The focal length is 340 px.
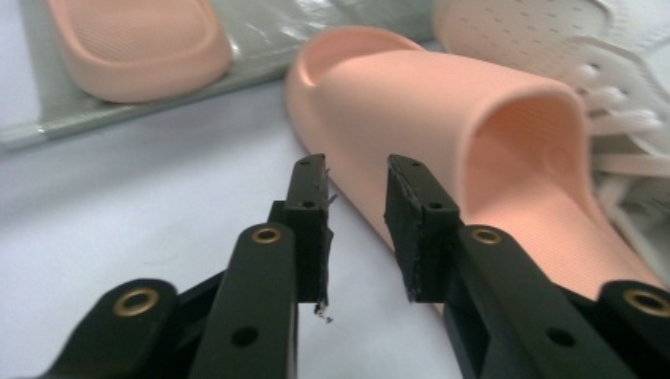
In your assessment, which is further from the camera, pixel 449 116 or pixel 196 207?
pixel 196 207

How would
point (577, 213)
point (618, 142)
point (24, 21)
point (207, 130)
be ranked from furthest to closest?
point (24, 21), point (207, 130), point (577, 213), point (618, 142)

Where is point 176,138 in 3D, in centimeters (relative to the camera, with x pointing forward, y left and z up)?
(19.3, 9.0, 2.9)

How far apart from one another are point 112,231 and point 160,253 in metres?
0.026

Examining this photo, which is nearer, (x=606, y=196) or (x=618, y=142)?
(x=618, y=142)

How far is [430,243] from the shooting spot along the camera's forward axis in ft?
0.265

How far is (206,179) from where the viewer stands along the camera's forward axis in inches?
7.12

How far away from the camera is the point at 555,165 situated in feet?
0.549

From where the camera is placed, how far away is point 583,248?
0.159 metres

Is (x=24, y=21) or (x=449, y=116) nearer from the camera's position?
(x=449, y=116)

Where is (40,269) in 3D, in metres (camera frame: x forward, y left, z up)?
(0.146, 0.127, -0.034)

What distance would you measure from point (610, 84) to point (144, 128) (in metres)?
0.229

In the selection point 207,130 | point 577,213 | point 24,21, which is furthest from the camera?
point 24,21

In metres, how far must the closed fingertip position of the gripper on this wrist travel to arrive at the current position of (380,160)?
0.044

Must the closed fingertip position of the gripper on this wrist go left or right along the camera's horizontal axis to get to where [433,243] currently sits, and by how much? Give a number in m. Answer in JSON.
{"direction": "right", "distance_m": 0.019}

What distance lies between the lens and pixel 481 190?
6.89 inches

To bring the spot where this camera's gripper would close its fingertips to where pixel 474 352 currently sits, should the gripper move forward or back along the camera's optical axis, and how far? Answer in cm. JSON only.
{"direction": "back", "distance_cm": 3.9}

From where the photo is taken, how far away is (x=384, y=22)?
0.282 m

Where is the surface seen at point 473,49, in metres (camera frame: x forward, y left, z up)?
(0.189, -0.077, 0.078)

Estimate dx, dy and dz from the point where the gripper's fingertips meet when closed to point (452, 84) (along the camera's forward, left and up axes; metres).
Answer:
(0.020, -0.039, 0.035)

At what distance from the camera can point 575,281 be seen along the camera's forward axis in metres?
0.152

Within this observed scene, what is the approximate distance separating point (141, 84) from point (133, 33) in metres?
0.029

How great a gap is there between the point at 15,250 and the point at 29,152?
0.056 m

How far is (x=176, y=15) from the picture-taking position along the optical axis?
0.192 m

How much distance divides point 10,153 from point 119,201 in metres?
0.065

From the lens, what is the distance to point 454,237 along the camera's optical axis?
0.078 meters
